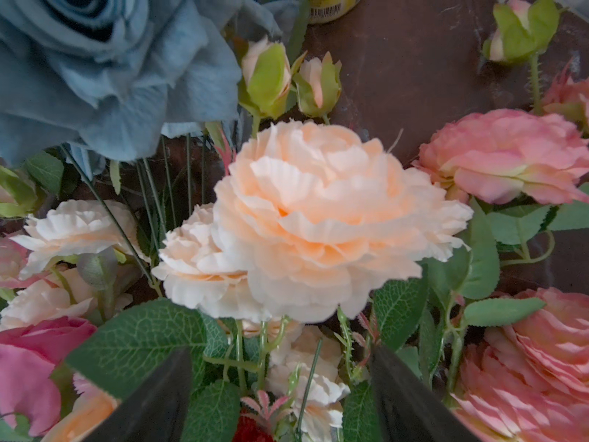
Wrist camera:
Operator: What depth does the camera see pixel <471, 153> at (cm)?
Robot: approx. 12.7 cm
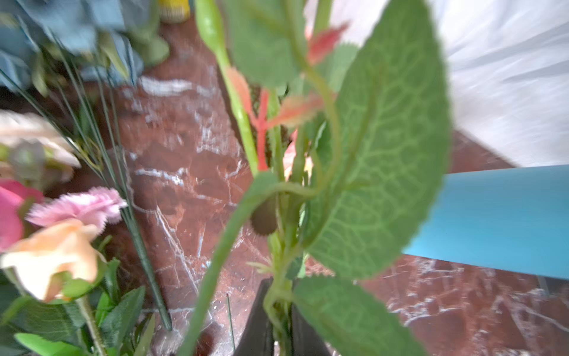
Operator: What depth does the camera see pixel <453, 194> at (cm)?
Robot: approx. 19.4 cm
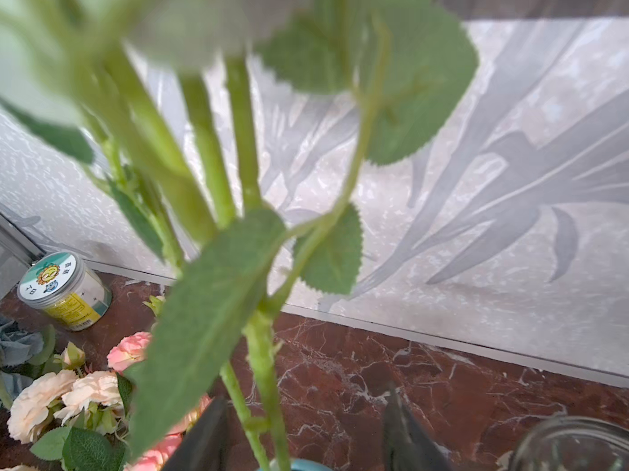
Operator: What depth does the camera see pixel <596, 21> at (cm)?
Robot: approx. 17.4 cm
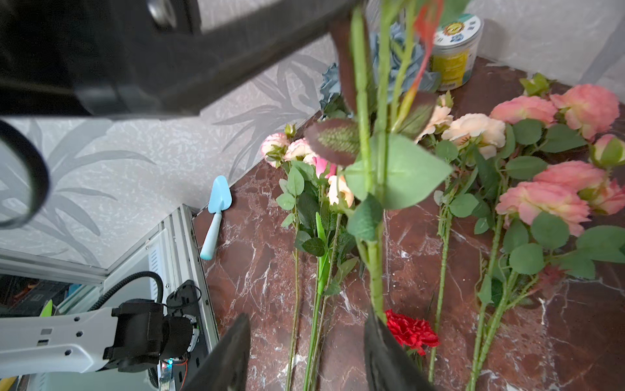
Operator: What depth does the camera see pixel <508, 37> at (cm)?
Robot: approx. 39.9 cm
